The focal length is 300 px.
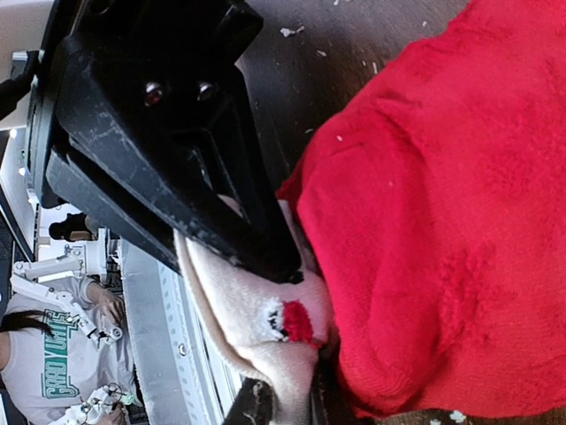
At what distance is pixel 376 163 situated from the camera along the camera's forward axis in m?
0.06

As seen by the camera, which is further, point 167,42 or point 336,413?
point 167,42

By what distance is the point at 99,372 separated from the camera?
744 millimetres

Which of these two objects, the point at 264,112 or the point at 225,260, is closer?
the point at 225,260

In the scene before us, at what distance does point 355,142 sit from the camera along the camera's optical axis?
6.7cm

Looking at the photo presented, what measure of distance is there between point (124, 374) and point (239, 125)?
991 mm

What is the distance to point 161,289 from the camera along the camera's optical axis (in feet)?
0.85

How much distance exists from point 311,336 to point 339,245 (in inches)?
0.94

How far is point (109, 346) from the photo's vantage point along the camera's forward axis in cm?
78.6

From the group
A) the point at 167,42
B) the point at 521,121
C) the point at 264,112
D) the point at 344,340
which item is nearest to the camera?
the point at 521,121

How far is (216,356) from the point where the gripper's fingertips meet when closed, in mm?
94

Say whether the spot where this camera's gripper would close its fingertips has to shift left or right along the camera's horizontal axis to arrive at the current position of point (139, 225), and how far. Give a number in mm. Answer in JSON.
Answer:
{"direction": "left", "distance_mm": 42}

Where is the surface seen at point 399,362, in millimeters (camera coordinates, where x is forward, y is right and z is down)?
(52, 22, 30)

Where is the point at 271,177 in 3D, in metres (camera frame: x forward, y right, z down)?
(0.119, -0.006, -0.013)

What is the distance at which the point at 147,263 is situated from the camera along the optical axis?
317 millimetres

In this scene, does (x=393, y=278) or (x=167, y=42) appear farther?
(x=167, y=42)

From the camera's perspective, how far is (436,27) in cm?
6.0

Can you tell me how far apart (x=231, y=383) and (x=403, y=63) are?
173 mm

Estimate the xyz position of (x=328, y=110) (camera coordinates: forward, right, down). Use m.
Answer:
(0.094, 0.013, -0.033)

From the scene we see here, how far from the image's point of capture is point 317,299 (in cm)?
7.2

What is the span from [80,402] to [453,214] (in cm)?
111.6

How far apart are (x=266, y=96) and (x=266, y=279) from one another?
0.272ft

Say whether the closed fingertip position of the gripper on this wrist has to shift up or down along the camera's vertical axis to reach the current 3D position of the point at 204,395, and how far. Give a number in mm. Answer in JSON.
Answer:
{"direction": "down", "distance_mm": 75}

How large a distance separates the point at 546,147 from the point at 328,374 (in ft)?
0.23

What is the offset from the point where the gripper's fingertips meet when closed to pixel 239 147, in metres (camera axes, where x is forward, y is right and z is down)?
(0.003, -0.017, -0.075)

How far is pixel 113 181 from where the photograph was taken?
2.90 inches

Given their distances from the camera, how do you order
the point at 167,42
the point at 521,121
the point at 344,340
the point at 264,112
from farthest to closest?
the point at 264,112 > the point at 167,42 > the point at 344,340 > the point at 521,121
